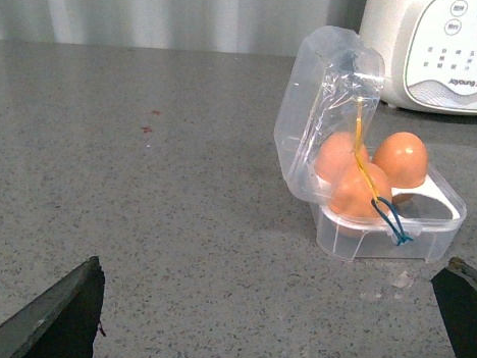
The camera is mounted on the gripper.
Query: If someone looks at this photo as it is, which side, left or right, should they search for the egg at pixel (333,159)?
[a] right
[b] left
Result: a
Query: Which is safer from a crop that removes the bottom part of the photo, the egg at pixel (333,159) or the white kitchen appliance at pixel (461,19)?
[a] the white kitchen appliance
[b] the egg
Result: a
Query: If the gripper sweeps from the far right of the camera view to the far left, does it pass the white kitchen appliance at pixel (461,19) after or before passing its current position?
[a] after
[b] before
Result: b
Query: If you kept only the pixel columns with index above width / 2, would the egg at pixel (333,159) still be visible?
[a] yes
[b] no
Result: a
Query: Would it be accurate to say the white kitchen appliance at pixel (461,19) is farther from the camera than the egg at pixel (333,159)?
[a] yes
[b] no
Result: a
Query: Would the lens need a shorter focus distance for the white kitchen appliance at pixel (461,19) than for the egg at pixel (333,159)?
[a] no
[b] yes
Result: a
